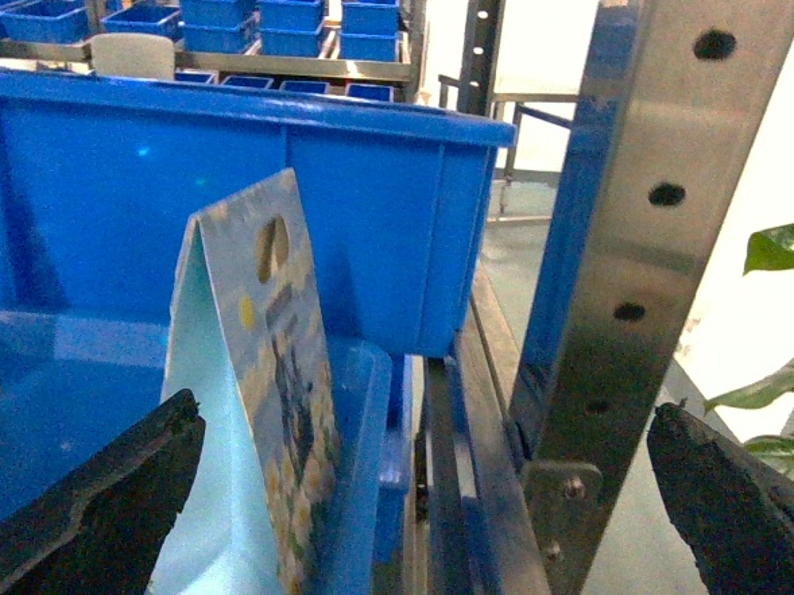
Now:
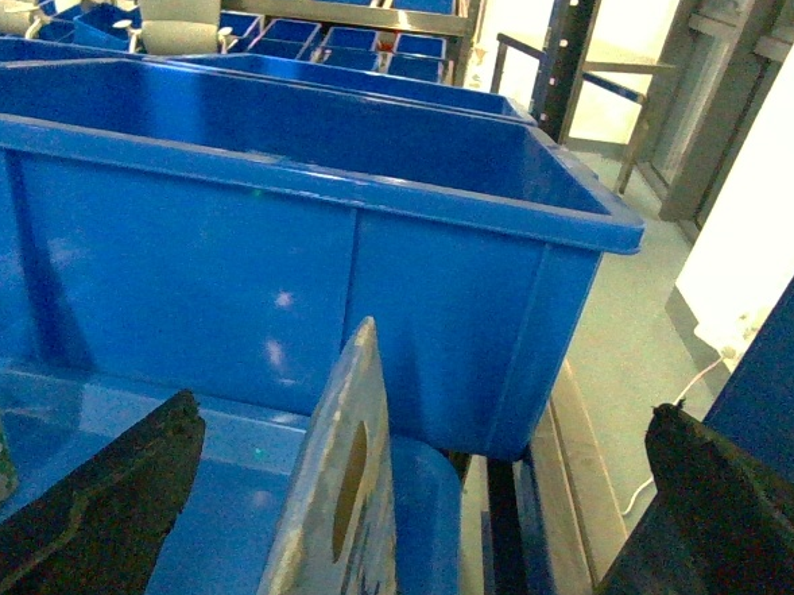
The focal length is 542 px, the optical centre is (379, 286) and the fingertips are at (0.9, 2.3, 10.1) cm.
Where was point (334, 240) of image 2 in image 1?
[271, 160]
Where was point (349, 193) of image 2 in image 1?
[279, 113]
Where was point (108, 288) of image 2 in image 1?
[77, 221]
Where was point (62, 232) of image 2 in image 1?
[36, 170]
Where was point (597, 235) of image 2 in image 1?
[479, 132]
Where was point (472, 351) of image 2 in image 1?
[394, 249]
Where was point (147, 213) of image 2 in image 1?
[110, 148]
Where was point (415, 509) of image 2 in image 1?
[355, 392]
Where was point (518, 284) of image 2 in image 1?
[425, 186]
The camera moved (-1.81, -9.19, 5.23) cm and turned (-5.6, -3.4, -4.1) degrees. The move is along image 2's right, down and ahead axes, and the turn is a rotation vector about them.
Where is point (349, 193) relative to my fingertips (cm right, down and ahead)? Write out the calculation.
Same point in image 1: (279, 113)
Lens distortion: small
Without the rotation = (279, 113) rotated by (5.6, 3.4, 4.1) degrees = (324, 49)
Disparity in y = 49 − 193 = -144 px
Pixels from centre = 49 − 286 = -237 px
Depth = (focal length × move down − pixels from centre × move ahead) ÷ disparity = (542 × (-9.19) − (-237) × 5.23) ÷ (-144) = (-4980.98 − (-1239.51)) ÷ (-144) = -3741.47 ÷ (-144) = 26.0 cm
Right of the camera = (x − centre x) × depth ÷ focal length = (349 − 379) × 26.0 ÷ 542 = -1.4 cm
Down from the camera = (y − centre y) × depth ÷ focal length = (193 − 286) × 26.0 ÷ 542 = -4.5 cm
From the fingertips = (right, down, depth) − fingertips = (-1.4, -4.5, 26.0) − (0.9, 2.3, 10.1) = (-2.3, -6.8, 15.9) cm
Between the fingers? no
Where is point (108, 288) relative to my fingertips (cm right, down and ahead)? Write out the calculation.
Same point in image 1: (77, 221)
Lens distortion: small
Without the rotation = (77, 221) rotated by (5.6, 3.4, 4.1) degrees = (120, 149)
Disparity in y = 149 − 288 = -139 px
Pixels from centre = 149 − 286 = -137 px
Depth = (focal length × move down − pixels from centre × move ahead) ÷ disparity = (542 × (-9.19) − (-137) × 5.23) ÷ (-139) = (-4980.98 − (-716.51)) ÷ (-139) = -4264.47 ÷ (-139) = 30.7 cm
Right of the camera ≈ -15.6 cm
Down from the camera ≈ 0.1 cm
From the fingertips = (right, down, depth) − fingertips = (-15.6, 0.1, 30.7) − (0.9, 2.3, 10.1) = (-16.5, -2.2, 20.6) cm
Between the fingers? no
